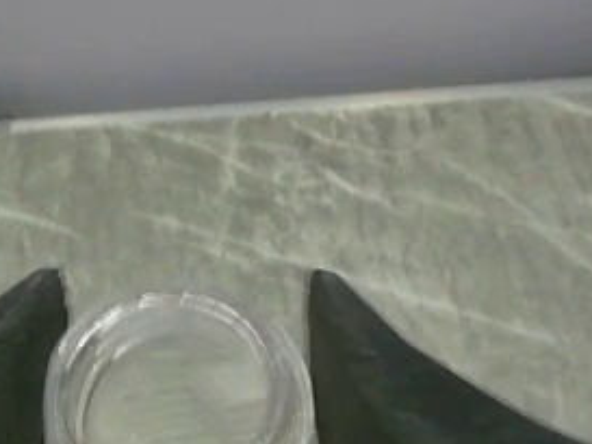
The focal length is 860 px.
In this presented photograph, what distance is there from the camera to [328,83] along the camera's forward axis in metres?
0.473

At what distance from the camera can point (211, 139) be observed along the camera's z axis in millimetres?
431

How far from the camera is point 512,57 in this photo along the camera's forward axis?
0.465 metres

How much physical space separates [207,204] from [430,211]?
10.5 centimetres

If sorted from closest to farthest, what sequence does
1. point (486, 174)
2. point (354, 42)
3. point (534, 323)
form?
point (534, 323), point (486, 174), point (354, 42)

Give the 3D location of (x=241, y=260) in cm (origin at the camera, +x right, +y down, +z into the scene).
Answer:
(-2.5, 1.8, 39.3)

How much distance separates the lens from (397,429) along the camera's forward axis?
0.081 metres

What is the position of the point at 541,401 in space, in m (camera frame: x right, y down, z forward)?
(0.097, 0.072, 0.355)

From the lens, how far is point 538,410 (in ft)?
1.159

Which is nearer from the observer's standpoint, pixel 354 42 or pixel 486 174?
pixel 486 174

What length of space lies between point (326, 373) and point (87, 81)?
37.2 centimetres

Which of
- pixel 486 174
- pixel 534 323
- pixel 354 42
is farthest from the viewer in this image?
pixel 354 42

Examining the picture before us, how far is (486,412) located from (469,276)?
302 millimetres

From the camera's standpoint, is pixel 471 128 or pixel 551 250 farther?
pixel 471 128

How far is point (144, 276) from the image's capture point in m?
0.390

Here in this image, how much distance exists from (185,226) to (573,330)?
177 millimetres

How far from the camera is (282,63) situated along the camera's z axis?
0.457 m

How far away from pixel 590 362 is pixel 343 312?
271 mm

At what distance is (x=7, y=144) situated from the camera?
0.435m

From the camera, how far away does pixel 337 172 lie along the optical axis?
16.46 inches

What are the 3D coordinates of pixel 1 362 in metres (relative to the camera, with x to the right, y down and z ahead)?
(-0.037, 0.018, 0.104)

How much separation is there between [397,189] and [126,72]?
16.0 cm

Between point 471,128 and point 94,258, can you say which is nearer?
point 94,258
